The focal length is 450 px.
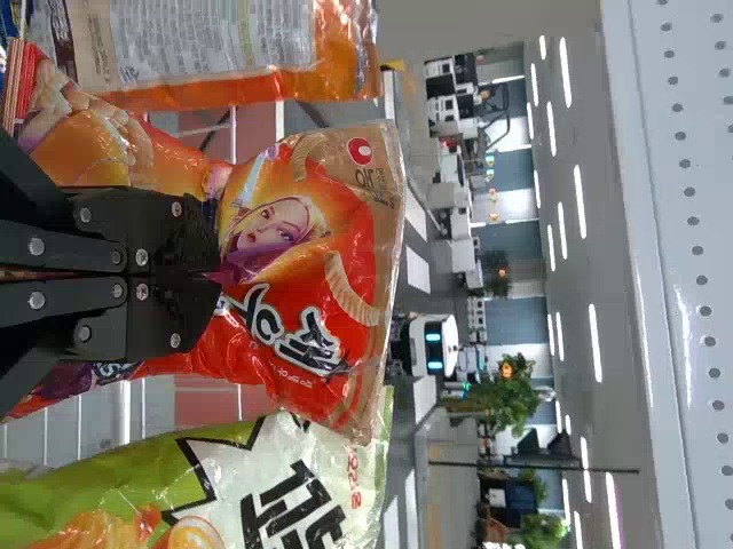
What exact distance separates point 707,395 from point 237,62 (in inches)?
12.05

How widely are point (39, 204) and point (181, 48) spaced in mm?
189

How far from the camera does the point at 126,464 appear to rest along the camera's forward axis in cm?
21.0

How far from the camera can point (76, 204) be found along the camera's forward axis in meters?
0.108

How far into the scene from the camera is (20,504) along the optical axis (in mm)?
186

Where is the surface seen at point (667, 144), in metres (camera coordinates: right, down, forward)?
(0.160, -0.069, 0.243)

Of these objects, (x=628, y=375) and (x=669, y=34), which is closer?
(x=669, y=34)

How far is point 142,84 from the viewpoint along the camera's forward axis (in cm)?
25.9

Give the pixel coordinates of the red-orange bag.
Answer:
(332,240)

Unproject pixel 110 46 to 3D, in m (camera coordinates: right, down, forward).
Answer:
(-0.148, -0.128, 0.253)

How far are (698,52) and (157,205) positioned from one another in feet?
0.929

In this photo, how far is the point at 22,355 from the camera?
9.9cm

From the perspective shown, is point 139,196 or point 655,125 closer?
point 139,196

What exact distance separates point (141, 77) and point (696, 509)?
0.375 metres

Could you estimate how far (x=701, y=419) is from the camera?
0.739 ft

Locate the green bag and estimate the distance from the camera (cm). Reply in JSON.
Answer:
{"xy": [276, 491], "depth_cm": 23.5}

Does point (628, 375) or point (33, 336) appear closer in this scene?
point (33, 336)

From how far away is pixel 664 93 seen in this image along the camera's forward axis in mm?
246

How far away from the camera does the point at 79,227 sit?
108 mm
